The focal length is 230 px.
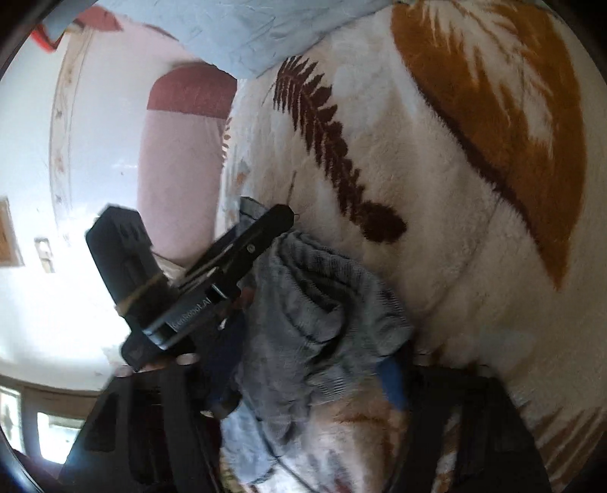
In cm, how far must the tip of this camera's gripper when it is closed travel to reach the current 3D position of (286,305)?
2.1

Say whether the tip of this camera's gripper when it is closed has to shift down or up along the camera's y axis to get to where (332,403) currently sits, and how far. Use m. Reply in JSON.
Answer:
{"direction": "down", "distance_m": 0.070}

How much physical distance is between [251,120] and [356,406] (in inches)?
13.25

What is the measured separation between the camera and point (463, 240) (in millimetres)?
78

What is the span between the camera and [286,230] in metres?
0.17

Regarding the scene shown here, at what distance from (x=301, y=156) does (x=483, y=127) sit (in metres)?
0.14

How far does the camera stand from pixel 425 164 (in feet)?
0.30

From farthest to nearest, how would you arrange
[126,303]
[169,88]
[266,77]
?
1. [169,88]
2. [266,77]
3. [126,303]

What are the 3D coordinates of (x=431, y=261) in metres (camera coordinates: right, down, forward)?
(0.057, 0.003, 0.092)

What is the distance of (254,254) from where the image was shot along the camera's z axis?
0.15m

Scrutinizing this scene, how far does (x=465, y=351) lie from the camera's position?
75 mm

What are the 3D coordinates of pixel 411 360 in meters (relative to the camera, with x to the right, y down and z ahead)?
(0.051, 0.049, 0.093)

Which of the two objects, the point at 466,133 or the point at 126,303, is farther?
the point at 126,303

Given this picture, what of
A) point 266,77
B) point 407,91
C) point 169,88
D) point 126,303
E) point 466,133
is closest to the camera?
point 466,133

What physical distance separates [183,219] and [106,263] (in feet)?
1.25

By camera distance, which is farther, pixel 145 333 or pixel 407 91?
pixel 145 333

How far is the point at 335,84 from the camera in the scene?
139 mm

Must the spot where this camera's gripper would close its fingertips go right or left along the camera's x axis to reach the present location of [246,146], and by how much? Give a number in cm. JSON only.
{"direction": "left", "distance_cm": 7.5}

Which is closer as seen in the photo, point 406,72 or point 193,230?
point 406,72

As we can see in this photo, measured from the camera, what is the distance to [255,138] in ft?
0.86

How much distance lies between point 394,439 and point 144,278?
0.20 meters

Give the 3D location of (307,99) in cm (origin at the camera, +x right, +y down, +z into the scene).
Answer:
(0.5, -13.3, 17.0)

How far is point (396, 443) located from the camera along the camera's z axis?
0.314 ft

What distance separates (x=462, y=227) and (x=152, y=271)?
198mm

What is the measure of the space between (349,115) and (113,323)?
1284mm

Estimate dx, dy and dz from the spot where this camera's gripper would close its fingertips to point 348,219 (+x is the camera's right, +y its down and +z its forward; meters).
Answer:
(0.027, -0.057, 0.006)

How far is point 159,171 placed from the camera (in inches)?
16.37
